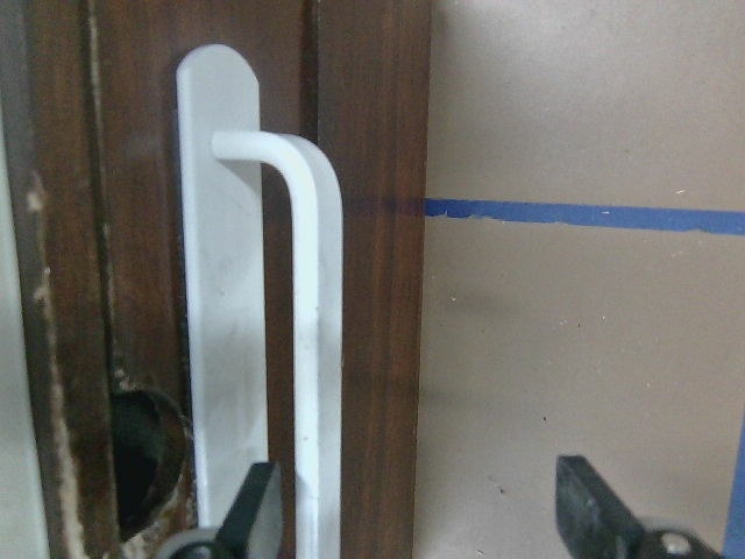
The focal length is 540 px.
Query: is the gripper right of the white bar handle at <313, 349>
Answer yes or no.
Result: Yes.
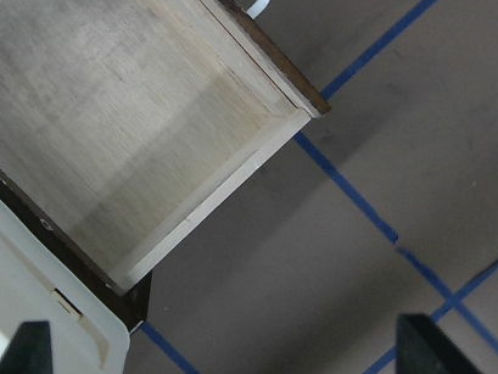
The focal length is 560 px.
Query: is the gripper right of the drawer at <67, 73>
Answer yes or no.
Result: Yes.
